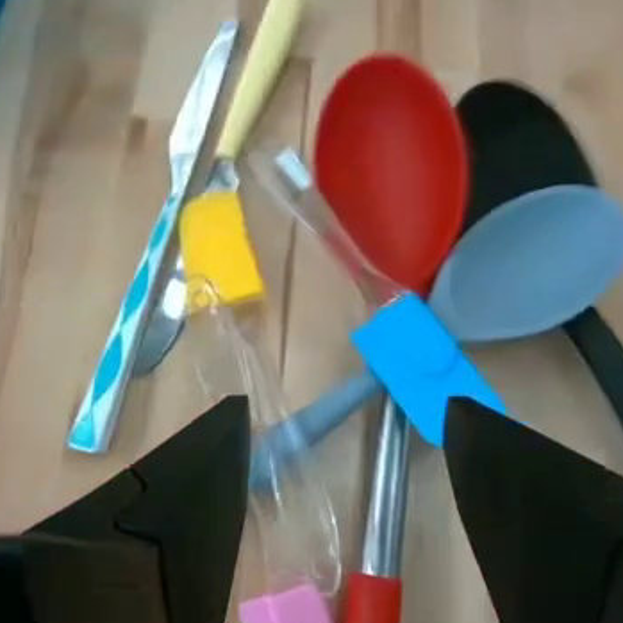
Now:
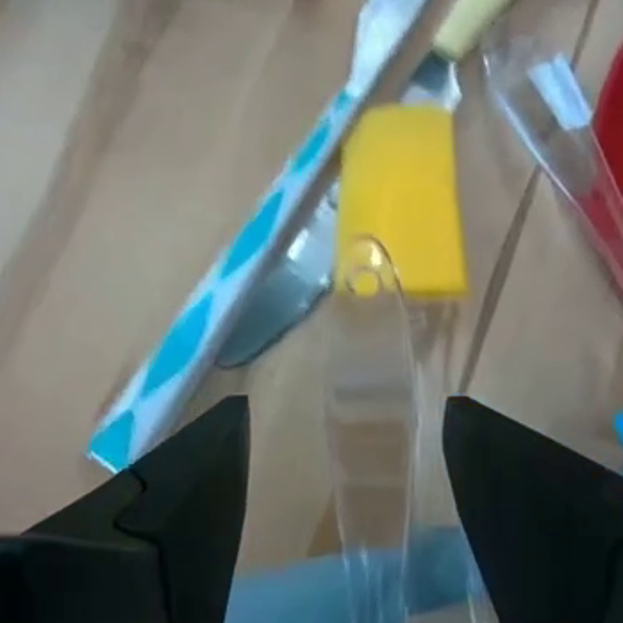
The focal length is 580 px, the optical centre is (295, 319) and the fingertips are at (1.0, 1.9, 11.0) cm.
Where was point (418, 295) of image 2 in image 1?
[233, 302]
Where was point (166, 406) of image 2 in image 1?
[109, 405]
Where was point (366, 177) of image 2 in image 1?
[195, 244]
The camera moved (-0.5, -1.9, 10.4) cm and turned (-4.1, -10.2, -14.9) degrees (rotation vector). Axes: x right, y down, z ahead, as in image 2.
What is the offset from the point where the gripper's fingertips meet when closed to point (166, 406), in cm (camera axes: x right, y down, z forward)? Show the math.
Match in image 1: (109, 405)
Lens distortion: small
With the camera's turn undone = (109, 405) rotated by (4.1, 10.2, 14.9) degrees = (208, 325)
Parallax in y = 325 - 406 = -81 px
Pixels from centre = 325 - 319 = 6 px
Depth = (focal length * move down - pixels from centre * move ahead) / parallax = (580 * (-1.9) - 6 * 10.4) / (-81) = (-1102 - 62.4) / (-81) = -1164.4 / (-81) = 14.4 cm
Right of the camera = (x - centre x) * depth / focal length = (166 - 295) * 14.4 / 580 = -3.2 cm
Down from the camera = (y - centre y) * depth / focal length = (406 - 319) * 14.4 / 580 = 2.2 cm
From the fingertips = (right, down, depth) - fingertips = (-3.2, 2.2, 14.4) - (1.0, 1.9, 11.0) = (-4.2, 0.3, 3.4) cm
Between the fingers? no
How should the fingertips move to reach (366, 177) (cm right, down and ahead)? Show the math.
Match in image 1: (195, 244)
Lens distortion: small
With the camera's turn undone = (195, 244) rotated by (4.1, 10.2, 14.9) degrees = (325, 193)
Parallax in x = 325 - 366 = -41 px
Pixels from centre = 325 - 295 = 30 px
Depth = (focal length * move right - pixels from centre * move ahead) / parallax = (580 * (-0.5) - 30 * 10.4) / (-41) = (-290 - 312) / (-41) = -602 / (-41) = 14.7 cm
Right of the camera = (x - centre x) * depth / focal length = (366 - 295) * 14.7 / 580 = 1.8 cm
Down from the camera = (y - centre y) * depth / focal length = (177 - 319) * 14.7 / 580 = -3.6 cm
From the fingertips = (right, down, depth) - fingertips = (1.8, -3.6, 14.7) - (1.0, 1.9, 11.0) = (0.8, -5.5, 3.7) cm
Between the fingers? no
